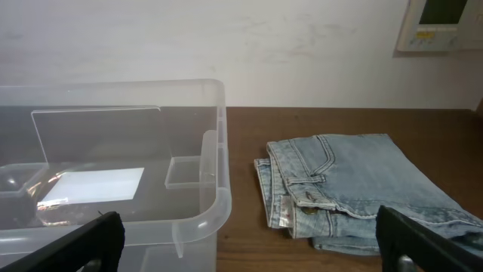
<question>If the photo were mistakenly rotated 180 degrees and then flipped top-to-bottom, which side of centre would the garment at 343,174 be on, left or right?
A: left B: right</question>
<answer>A</answer>
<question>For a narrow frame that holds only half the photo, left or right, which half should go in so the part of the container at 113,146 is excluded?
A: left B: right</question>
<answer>B</answer>
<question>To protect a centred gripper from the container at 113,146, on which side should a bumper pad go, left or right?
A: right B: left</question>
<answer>B</answer>
